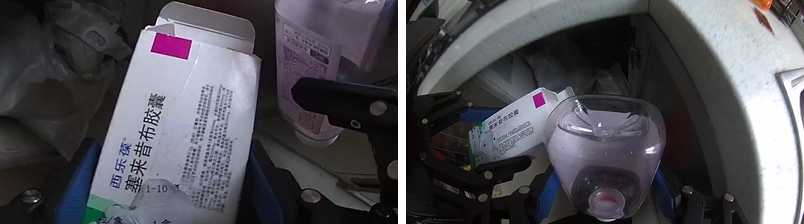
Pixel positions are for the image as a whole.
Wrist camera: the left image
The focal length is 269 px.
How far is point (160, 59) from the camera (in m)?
0.107
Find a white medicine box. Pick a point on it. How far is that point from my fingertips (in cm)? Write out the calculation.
Where the fingertips would meet: at (167, 142), depth ≈ 13.1 cm
White medicine box: at (178, 146), depth ≈ 9.3 cm
Ahead = object depth − fingertip depth = 9.3 − 13.1 = -3.8 cm
Right of the fingertips ≈ 0.4 cm
Down from the fingertips ≈ -0.8 cm
Total distance = √(ahead² + right² + down²) = √((-3.8)² + 0.4² + (-0.8)²) = 3.9 cm
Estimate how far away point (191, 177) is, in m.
0.088
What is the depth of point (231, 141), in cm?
9.5
